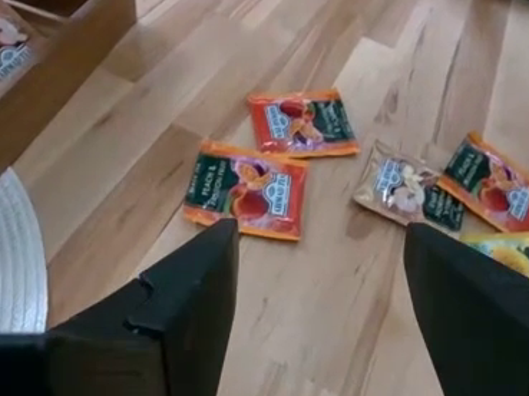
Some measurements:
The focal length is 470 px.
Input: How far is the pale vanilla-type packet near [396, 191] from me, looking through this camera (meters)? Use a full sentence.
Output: The depth of the pale vanilla-type packet near [396, 191] is 0.326 meters.
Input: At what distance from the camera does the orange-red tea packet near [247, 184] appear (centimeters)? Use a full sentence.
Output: The z-distance from the camera to the orange-red tea packet near [247, 184] is 30.9 centimeters.
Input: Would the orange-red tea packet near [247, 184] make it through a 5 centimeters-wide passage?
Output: No
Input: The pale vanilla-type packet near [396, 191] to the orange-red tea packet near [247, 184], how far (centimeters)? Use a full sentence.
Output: A string stretched from the pale vanilla-type packet near [396, 191] to the orange-red tea packet near [247, 184] would measure 10.5 centimeters.
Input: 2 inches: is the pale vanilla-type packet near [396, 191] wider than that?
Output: Yes
